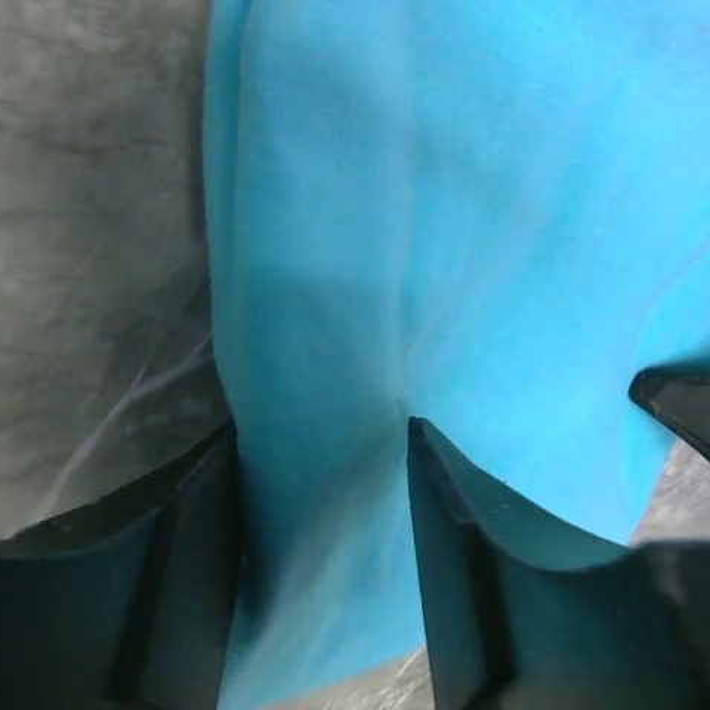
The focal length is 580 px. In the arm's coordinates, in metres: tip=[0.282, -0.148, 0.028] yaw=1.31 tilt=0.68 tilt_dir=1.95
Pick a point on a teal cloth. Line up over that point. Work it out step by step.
Teal cloth: at (485, 207)
Going straight down, the gripper lands at: (331, 427)
Gap right in the image ≈ 0.047 m
Gap up in the image ≈ 0.050 m
Image right, in the arm's axes = (cos(yaw), sin(yaw)) = (cos(1.31), sin(1.31)) = (0.258, 0.966)
Image up, in the arm's axes = (-sin(yaw), cos(yaw)) = (-0.966, 0.258)
Move = gap right × image right + gap up × image up = 0.047 × (0.258, 0.966) + 0.050 × (-0.966, 0.258) = (-0.036, 0.058) m
Goal = tip + move = (0.282, -0.148) + (-0.036, 0.058) = (0.246, -0.090) m
Distance to move = √((-0.036)² + 0.058²) = 0.068 m
Lined up before the move (within 0.02 m)? 0.068 ≥ 0.02, so no
